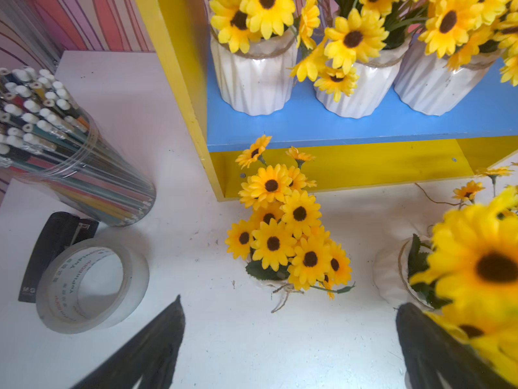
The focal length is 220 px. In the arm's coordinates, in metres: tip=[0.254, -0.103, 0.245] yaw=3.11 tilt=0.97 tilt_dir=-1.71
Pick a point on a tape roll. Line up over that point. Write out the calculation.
Tape roll: pixel (64, 316)
Spot straight below the gripper: (262, 314)
Offset right in the picture ≈ -0.226 m
Offset up in the picture ≈ -0.001 m
Picture right, in the arm's axes = (cos(yaw), sin(yaw)) = (cos(3.11), sin(3.11)) = (-1.000, 0.032)
Picture up, in the arm's axes = (-sin(yaw), cos(yaw)) = (-0.032, -1.000)
Move = offset right × picture right + offset up × picture up = -0.226 × (-1.000, 0.032) + (-0.001) × (-0.032, -1.000) = (0.226, -0.006) m
New position = tip + move = (0.254, -0.103) + (0.226, -0.006) = (0.480, -0.109) m
Distance to move = √(0.226² + (-0.006)²) = 0.226 m
Already lined up (within 0.02 m)? 0.226 ≥ 0.02, so no
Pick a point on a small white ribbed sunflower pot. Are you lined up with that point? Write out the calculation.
Small white ribbed sunflower pot: pixel (377, 73)
Spot straight below the gripper: (262, 314)
Offset right in the picture ≈ 0.095 m
Offset up in the picture ≈ 0.202 m
Picture right, in the arm's axes = (cos(yaw), sin(yaw)) = (cos(3.11), sin(3.11)) = (-1.000, 0.032)
Picture up, in the arm's axes = (-sin(yaw), cos(yaw)) = (-0.032, -1.000)
Move = offset right × picture right + offset up × picture up = 0.095 × (-1.000, 0.032) + 0.202 × (-0.032, -1.000) = (-0.101, -0.199) m
New position = tip + move = (0.254, -0.103) + (-0.101, -0.199) = (0.153, -0.302) m
Distance to move = √((-0.101)² + (-0.199)²) = 0.223 m
Lined up (within 0.02 m)? 0.223 ≥ 0.02, so no
